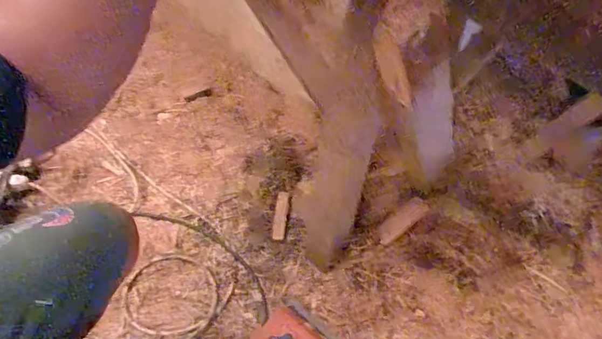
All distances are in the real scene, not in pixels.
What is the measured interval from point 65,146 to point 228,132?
0.387 metres

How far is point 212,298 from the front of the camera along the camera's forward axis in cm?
81.2

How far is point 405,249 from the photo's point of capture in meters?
0.733

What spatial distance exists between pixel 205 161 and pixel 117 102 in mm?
304

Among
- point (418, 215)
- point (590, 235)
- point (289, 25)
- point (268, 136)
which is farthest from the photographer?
point (268, 136)

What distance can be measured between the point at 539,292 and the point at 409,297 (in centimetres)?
19.2

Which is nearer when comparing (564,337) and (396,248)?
(564,337)

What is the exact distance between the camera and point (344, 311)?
75.0 cm

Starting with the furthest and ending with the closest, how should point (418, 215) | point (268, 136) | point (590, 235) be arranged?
point (268, 136) → point (418, 215) → point (590, 235)

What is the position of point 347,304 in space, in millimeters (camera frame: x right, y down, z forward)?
(82, 236, 753)

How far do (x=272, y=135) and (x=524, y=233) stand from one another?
631mm

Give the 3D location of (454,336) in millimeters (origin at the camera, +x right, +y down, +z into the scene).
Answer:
(235, 255, 659)

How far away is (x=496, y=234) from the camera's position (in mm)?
653

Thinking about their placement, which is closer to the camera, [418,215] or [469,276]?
[469,276]

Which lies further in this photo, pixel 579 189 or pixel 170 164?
pixel 170 164

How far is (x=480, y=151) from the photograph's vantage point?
676 mm

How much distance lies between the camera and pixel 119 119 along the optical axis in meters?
1.111

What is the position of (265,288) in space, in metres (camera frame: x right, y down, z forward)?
(-0.067, 0.225, 0.814)

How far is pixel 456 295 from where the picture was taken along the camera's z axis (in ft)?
2.206

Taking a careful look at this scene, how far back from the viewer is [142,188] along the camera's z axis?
3.200ft

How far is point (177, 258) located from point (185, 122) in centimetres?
40.9

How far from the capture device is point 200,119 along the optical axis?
1.141m

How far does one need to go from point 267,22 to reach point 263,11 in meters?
0.040
